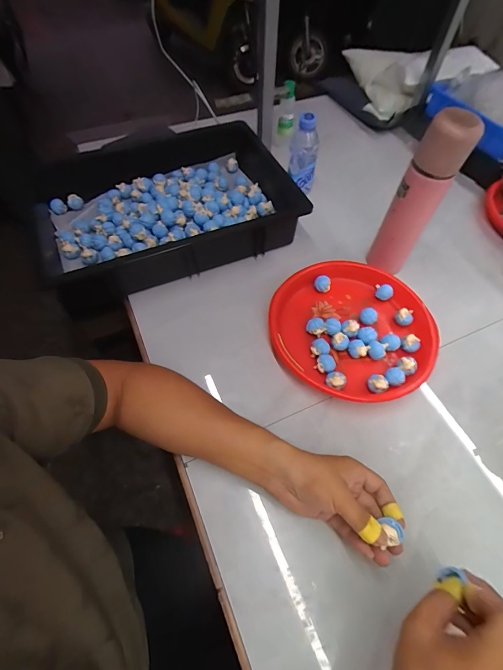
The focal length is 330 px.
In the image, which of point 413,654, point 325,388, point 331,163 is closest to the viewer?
point 413,654

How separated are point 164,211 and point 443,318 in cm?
51.9

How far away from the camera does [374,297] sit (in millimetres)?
568

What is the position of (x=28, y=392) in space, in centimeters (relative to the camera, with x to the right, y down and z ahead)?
(-21.1, 5.5, 31.0)

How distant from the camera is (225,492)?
41.3cm

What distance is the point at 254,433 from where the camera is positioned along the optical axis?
0.386 metres

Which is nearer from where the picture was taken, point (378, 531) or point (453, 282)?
point (378, 531)

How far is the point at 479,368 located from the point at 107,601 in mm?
584

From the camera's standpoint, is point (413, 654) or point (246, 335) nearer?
point (413, 654)

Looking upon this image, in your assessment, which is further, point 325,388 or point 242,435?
point 325,388

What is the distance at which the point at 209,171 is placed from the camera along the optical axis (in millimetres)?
697

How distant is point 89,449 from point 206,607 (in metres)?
0.684

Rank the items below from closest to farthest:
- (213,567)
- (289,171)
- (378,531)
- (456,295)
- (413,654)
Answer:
1. (413,654)
2. (378,531)
3. (213,567)
4. (456,295)
5. (289,171)

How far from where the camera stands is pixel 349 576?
37.1cm

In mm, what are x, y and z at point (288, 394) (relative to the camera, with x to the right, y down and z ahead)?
(54, 88, 485)

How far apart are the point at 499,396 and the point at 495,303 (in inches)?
7.04

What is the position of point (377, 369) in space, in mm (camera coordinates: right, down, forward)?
(192, 53, 500)

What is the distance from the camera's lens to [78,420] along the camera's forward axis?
0.346 meters

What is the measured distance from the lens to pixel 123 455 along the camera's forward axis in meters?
1.058

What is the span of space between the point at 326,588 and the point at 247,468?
158mm

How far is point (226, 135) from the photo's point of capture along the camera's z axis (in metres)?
0.679

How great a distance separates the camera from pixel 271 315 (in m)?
0.520

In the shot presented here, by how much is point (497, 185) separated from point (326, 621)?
2.702 ft
